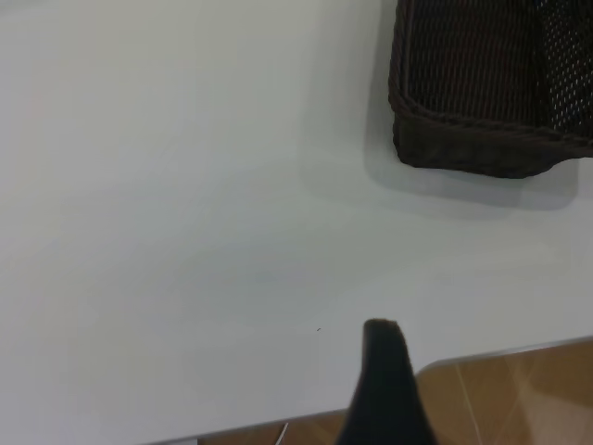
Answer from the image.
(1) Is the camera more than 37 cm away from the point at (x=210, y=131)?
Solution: Yes.
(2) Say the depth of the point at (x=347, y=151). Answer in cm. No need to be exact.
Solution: Roughly 56 cm.
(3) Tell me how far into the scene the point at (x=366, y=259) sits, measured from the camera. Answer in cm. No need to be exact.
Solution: Close to 51 cm.
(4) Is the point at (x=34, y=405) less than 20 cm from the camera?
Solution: No.
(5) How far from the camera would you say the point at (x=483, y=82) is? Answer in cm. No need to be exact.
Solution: That's 59 cm.
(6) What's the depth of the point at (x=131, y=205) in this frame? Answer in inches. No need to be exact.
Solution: I'd estimate 21 in.
